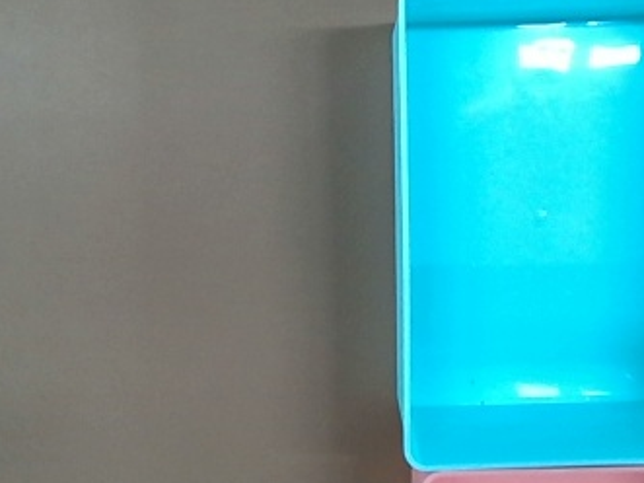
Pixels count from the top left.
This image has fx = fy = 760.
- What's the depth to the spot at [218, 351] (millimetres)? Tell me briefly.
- Measured from the camera, the spot at [218, 351] is 590 mm away.
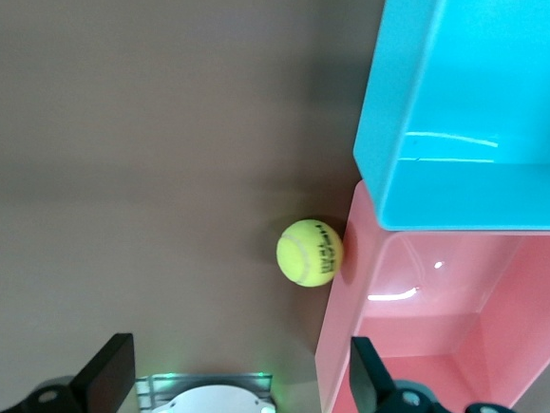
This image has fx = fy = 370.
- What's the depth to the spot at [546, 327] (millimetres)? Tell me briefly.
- Measured from the camera, the spot at [546, 327] is 405 mm away.
